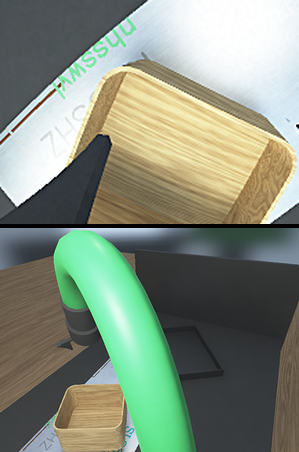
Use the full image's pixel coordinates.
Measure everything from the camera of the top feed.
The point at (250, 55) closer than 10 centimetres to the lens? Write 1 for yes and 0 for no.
0
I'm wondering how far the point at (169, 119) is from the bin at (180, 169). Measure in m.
roughly 0.052 metres
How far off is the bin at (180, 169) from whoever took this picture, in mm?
Depth: 323 millimetres.
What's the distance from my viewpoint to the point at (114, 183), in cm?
It's about 33.7 centimetres away.
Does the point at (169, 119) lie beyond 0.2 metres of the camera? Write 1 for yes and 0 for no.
1
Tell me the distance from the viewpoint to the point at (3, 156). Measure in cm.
35.5 centimetres.
